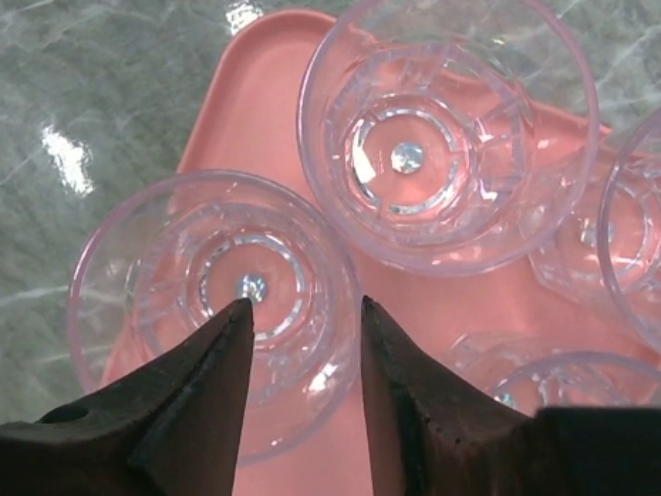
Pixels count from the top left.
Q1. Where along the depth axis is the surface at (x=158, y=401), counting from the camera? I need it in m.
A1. ~0.081 m

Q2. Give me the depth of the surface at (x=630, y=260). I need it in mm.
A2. ~241 mm

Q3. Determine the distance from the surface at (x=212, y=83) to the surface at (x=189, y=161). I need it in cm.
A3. ~3.4 cm

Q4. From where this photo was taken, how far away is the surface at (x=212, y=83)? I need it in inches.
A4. ~9.1 in

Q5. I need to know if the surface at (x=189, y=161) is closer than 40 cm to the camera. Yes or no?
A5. yes

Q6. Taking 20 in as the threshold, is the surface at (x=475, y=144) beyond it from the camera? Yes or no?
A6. no

